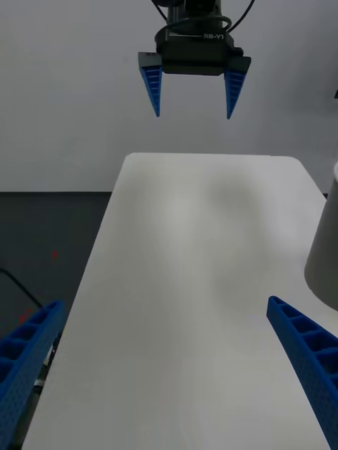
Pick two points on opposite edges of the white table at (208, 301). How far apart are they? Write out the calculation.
Physical span ≈ 46.1 cm
Opposite edges: (74, 301), (325, 301)
Apparent span = 325 - 74 = 251 px
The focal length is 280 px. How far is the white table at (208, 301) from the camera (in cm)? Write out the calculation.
Distance = focal length · physical span / apparent span = 280 · 46.1 / 251 = 51.4 cm
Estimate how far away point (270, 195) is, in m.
0.787
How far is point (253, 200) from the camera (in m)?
0.765
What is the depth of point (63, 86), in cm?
161.8
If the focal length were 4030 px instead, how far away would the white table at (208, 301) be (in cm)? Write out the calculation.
Distance = focal length · physical span / apparent span = 4030 · 46.1 / 251 = 740.2 cm
